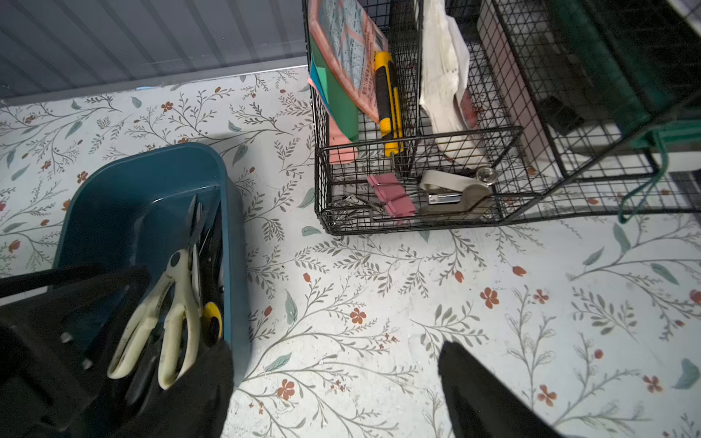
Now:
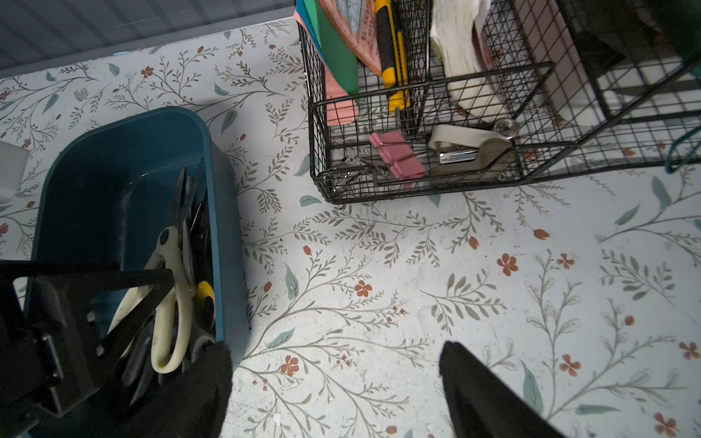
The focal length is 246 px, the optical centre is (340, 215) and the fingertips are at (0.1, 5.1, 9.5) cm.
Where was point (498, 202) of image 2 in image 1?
[480, 240]
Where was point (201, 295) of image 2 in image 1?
[207, 315]
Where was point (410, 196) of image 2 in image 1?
[402, 231]
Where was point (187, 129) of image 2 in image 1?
[204, 162]
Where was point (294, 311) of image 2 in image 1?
[292, 336]
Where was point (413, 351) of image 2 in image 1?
[403, 378]
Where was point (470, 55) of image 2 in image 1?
[453, 118]
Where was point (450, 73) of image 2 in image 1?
[436, 131]
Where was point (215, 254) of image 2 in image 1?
[226, 275]
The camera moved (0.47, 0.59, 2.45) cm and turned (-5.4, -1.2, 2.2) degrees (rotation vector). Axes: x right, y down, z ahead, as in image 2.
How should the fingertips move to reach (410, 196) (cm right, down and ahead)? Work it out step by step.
Same point in image 1: (402, 231)
Lens distortion: small
Corrected for the turn = (402, 231) rotated by (5.4, 1.2, -2.2) degrees = (408, 205)
Shift in y = 205 - 196 = 9 px, too small to triangulate
Estimated depth ≈ 24.5 cm
Right of the camera ≈ 7.0 cm
Down from the camera ≈ -1.7 cm
From the fingertips = (right, down, depth) - fingertips = (7.0, -1.7, 24.5) - (0.1, 5.1, 9.5) = (6.9, -6.8, 15.0) cm
Would closing now pinch that exact spot? no
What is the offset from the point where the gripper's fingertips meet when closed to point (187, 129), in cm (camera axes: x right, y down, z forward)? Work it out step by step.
Same point in image 1: (204, 162)
Lens distortion: small
Corrected for the turn = (204, 162) rotated by (5.4, 1.2, -2.2) degrees = (205, 143)
Shift in x = 205 - 187 = 18 px
Pixels from centre = 205 - 340 = -135 px
Depth = (focal length · move right - pixels from centre · move ahead) / shift = (246 · 0.47 - (-135) · 2.45) / 18 = (115.62 - (-330.75)) / 18 = 446.37 / 18 = 24.8 cm
Right of the camera ≈ -15.4 cm
Down from the camera ≈ -8.0 cm
From the fingertips = (right, down, depth) - fingertips = (-15.4, -8.0, 24.8) - (0.1, 5.1, 9.5) = (-15.5, -13.1, 15.3) cm
Would closing now pinch that exact spot? no
